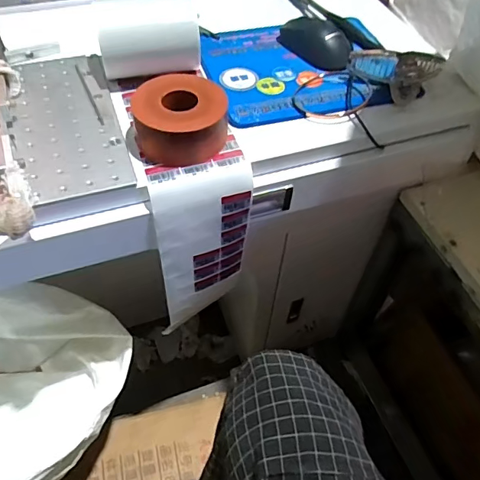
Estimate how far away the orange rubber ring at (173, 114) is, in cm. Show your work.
Endpoints: (130, 110), (227, 110)
Real size ≈ 10.2 cm
Size in pixels = 227 - 130 = 97 px
Focal length ≈ 450 px
Distance = focal length × real size / size in pixels = 450 × 10.2 / 97 = 47.3 cm
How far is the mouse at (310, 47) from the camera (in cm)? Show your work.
Endpoints: (282, 25), (345, 69)
Real size ≈ 10.3 cm
Size in pixels = √((345 - 282)² + (69 - 25)²) = 77 px
Distance = focal length × real size / size in pixels = 450 × 10.3 / 77 = 60.2 cm
